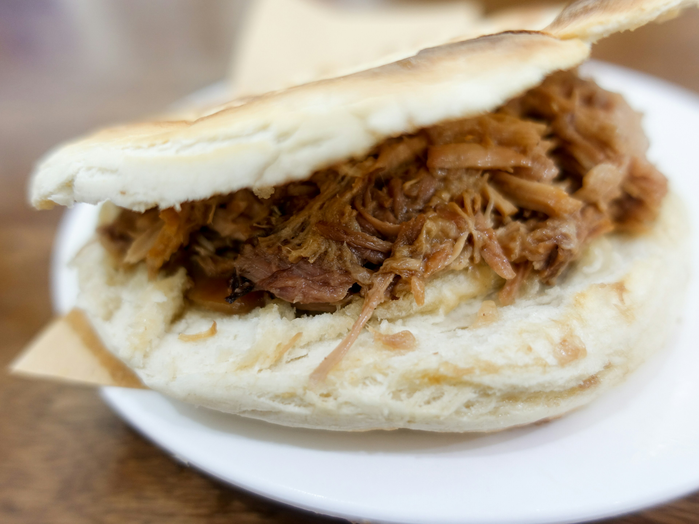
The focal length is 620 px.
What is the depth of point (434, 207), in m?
0.127
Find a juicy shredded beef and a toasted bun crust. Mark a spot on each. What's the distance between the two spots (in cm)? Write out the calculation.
Juicy shredded beef: at (420, 205), depth ≈ 12.8 cm
Toasted bun crust: at (416, 380), depth ≈ 11.5 cm
Difference across the image ≈ 3.3 cm
Depth difference = 12.8 − 11.5 = 1.3 cm
Distance = √(difference across the image² + depth difference²) = √(3.3² + 1.3²) = 3.5 cm
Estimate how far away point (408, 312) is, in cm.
12.3
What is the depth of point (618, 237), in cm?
14.4
